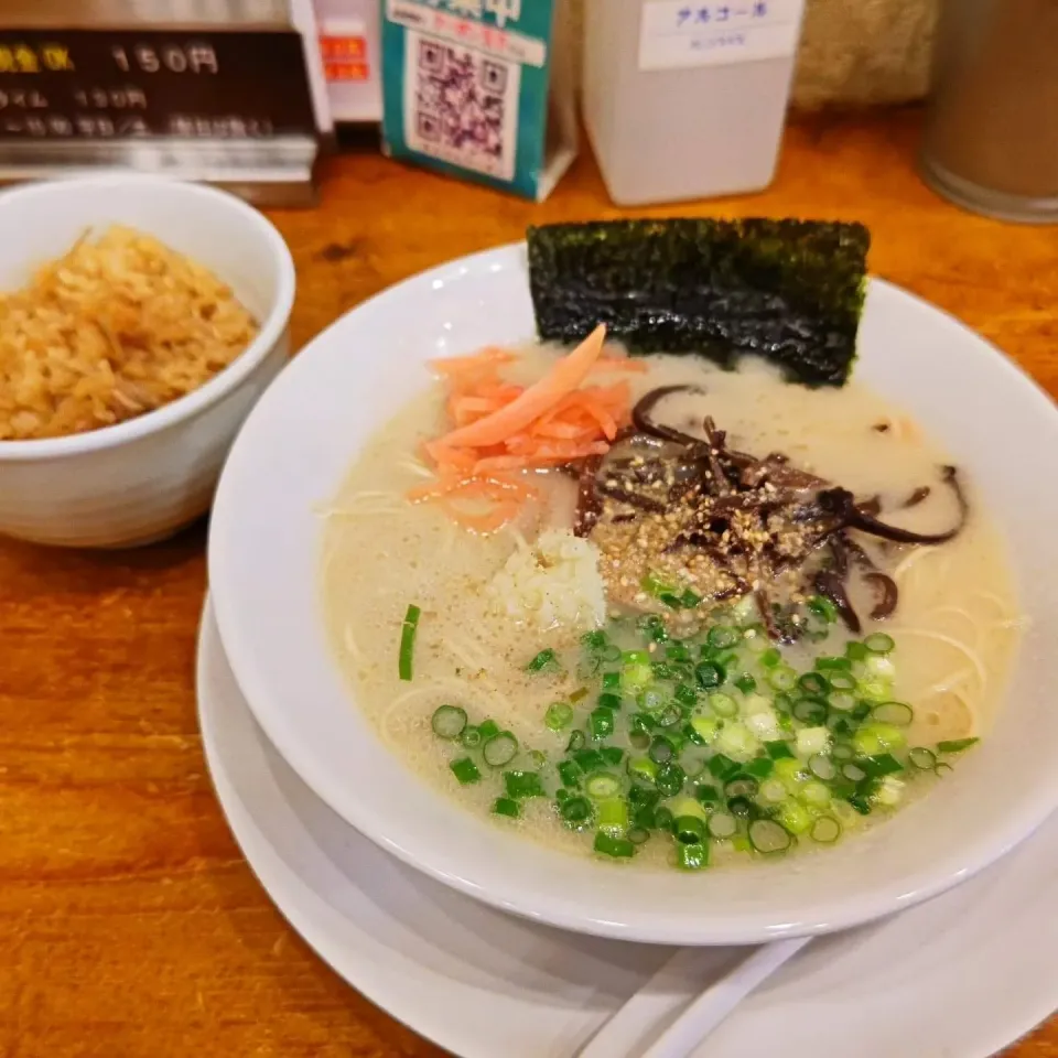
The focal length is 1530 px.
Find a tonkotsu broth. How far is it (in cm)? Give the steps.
Pixel: (498, 650)
Edge pixels: (327, 606), (1000, 540)
Apparent size = sqrt((1000 - 327)^2 + (606 - 540)^2) = 676 px
True size ≈ 16.3 cm
Depth = focal length * true size / apparent size = 1530 * 16.3 / 676 = 36.9 cm
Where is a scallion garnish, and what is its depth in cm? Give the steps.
Pixel: (408, 641)
Edge pixels: (402, 679), (413, 603)
Apparent size = sqrt((413 - 402)^2 + (679 - 603)^2) = 77 px
True size ≈ 1.8 cm
Depth = focal length * true size / apparent size = 1530 * 1.8 / 77 = 35.8 cm
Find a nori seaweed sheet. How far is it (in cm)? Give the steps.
Pixel: (706, 288)
Edge pixels: (531, 274), (862, 301)
Apparent size = sqrt((862 - 531)^2 + (301 - 274)^2) = 332 px
True size ≈ 9.1 cm
Depth = focal length * true size / apparent size = 1530 * 9.1 / 332 = 41.9 cm
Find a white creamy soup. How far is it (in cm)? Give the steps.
Pixel: (664, 634)
Edge pixels: (333, 634), (1016, 634)
Apparent size = 1016 - 333 = 683 px
True size ≈ 15.9 cm
Depth = focal length * true size / apparent size = 1530 * 15.9 / 683 = 35.6 cm
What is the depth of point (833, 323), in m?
0.412
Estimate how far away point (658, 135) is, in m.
0.481
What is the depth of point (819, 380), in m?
0.419
